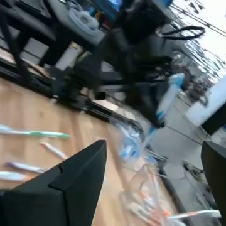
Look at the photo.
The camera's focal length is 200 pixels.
Looking at the image, is the brush @ <164, 100> situated on the gripper's left or right?
1) left 2) right
2
How far away from the viewer does the brush @ <164, 100> sit?
1) 0.654 metres 2) 0.187 metres 3) 0.350 metres 4) 1.221 metres
3
